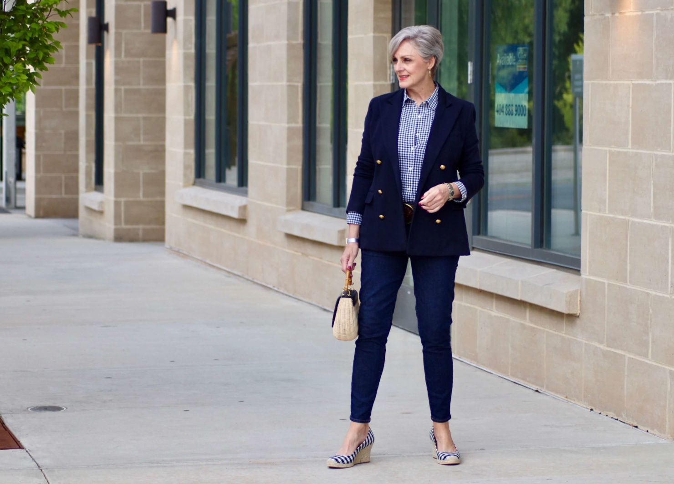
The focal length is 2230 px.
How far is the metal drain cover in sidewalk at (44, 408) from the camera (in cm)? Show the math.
Edge pixels: (27, 409), (65, 408)
True size ≈ 20.2 cm
Size in the image = √((65 - 27)² + (409 - 408)²) = 38 px
Depth = focal length × true size / size in the image = 2230 × 20.2 / 38 = 1185.4 cm
